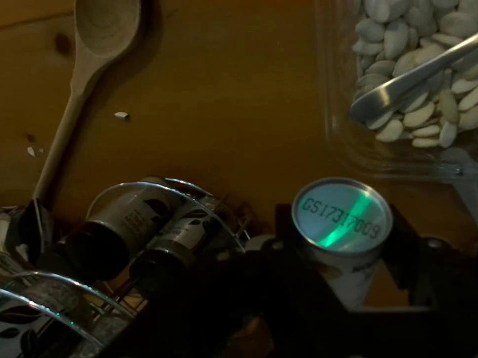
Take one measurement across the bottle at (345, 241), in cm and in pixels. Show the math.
Real span ~ 3.6 cm
Edge pixels: (292, 221), (380, 255)
Span in pixels = sqrt((380 - 292)**2 + (255 - 221)**2) = 94 px
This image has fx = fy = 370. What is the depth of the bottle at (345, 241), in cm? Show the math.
Distance from the camera = focal length * real span / span in pixels = 370 * 3.6 / 94 = 14.2 cm
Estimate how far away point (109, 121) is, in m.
0.333
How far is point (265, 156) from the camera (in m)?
0.297
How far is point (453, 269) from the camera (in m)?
0.104
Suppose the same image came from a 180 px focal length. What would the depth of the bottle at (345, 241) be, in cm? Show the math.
Distance from the camera = focal length * real span / span in pixels = 180 * 3.6 / 94 = 6.9 cm
